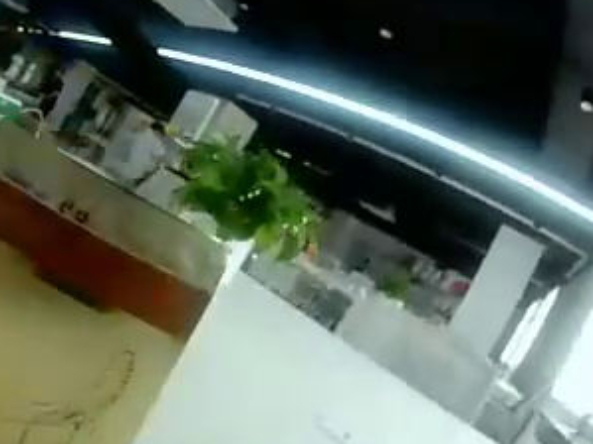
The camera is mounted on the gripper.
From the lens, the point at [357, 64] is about 151.2in away.
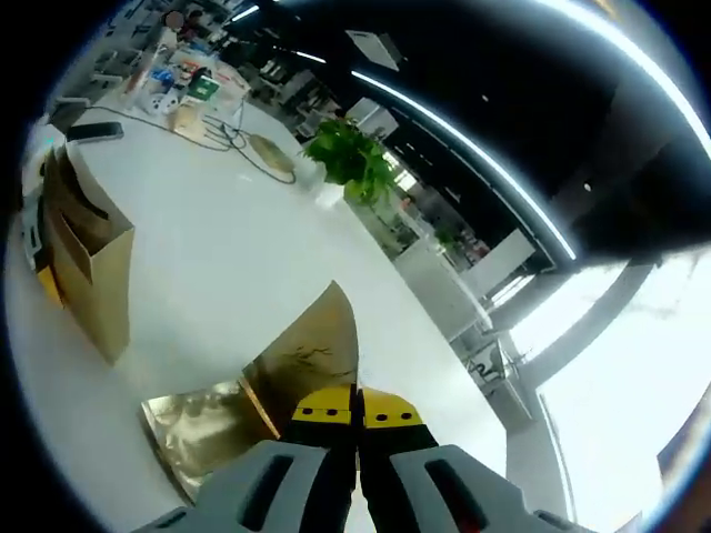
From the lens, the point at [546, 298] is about 124.5in away.
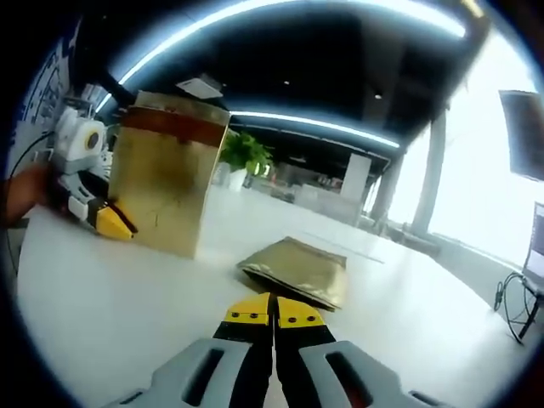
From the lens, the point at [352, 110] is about 121.4in away.
